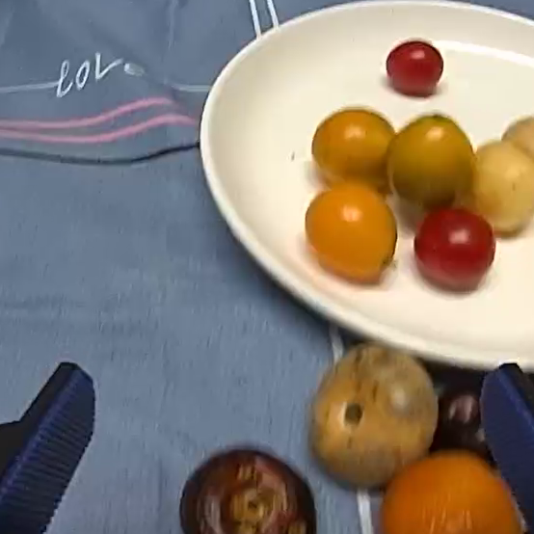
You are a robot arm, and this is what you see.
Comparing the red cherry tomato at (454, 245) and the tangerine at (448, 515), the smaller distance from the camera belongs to the tangerine.
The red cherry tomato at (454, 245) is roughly 3.2 cm across.
